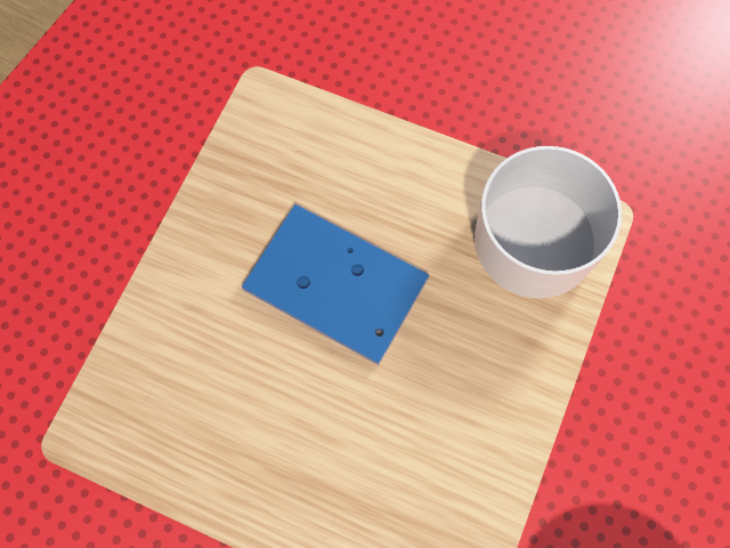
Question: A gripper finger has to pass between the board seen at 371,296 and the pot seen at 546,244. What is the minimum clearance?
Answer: 4.3 centimetres

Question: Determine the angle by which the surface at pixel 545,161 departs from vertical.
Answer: 1 deg

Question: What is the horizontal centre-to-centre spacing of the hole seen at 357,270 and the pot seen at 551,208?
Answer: 14.8 centimetres

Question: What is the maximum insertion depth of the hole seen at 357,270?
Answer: 0.6 centimetres

